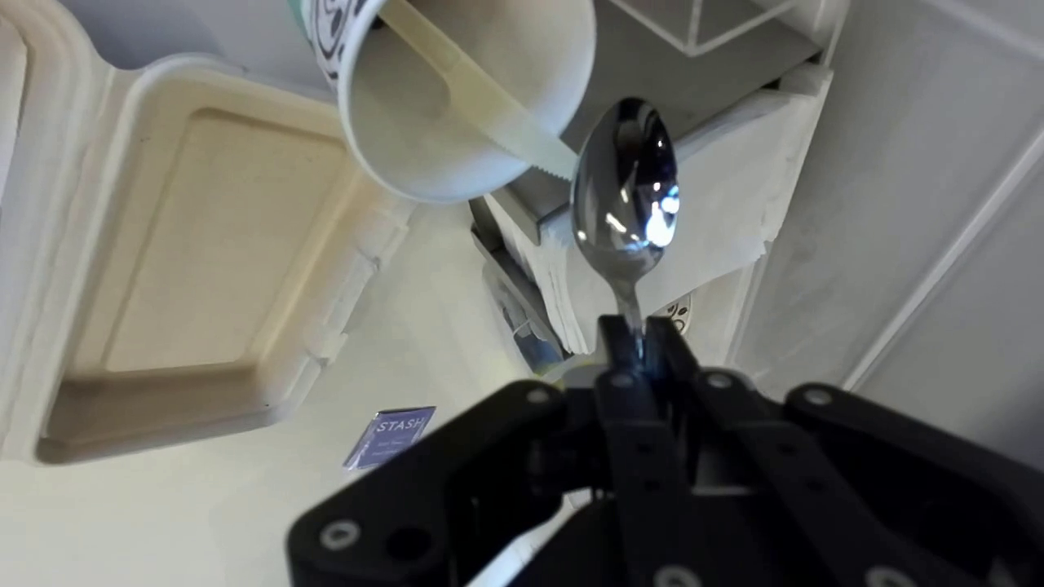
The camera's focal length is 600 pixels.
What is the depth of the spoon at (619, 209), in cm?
18.3
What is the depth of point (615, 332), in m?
0.155
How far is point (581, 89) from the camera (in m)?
0.209
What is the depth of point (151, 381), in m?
0.362
